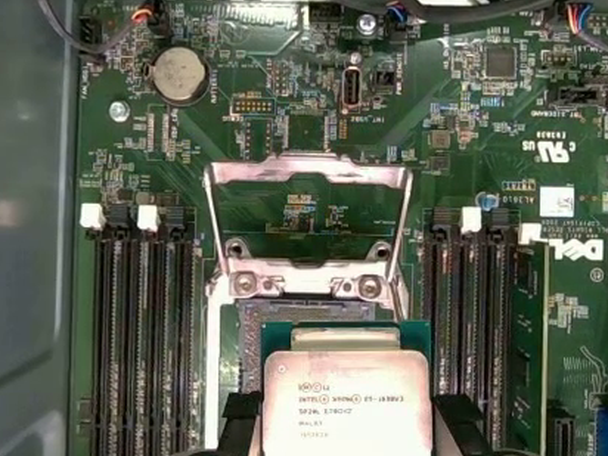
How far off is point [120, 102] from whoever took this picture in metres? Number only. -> 0.222
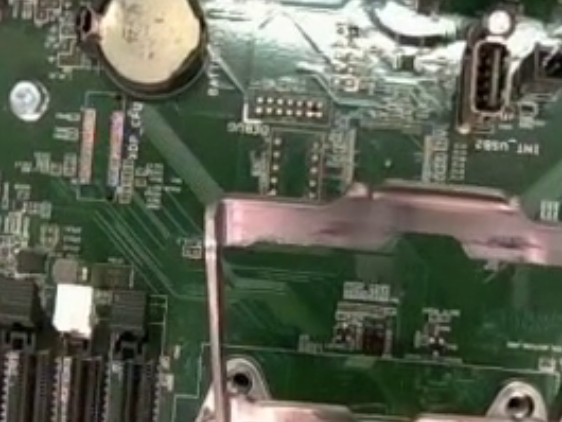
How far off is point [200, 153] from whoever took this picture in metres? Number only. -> 0.170
